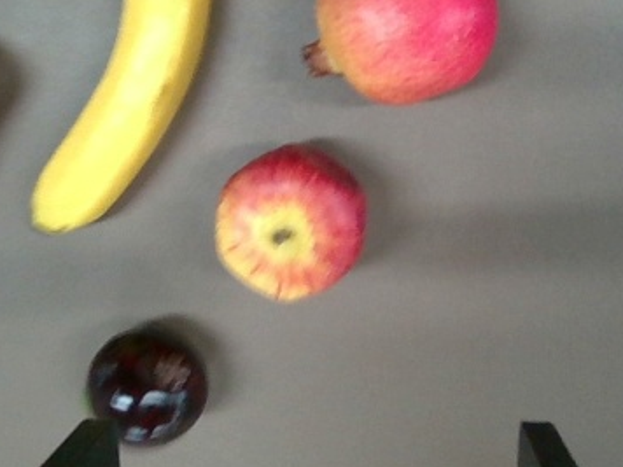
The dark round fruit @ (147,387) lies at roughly 33.2 cm from the camera.
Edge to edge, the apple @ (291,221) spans 6.9 cm.
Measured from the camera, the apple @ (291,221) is 29.5 cm away.
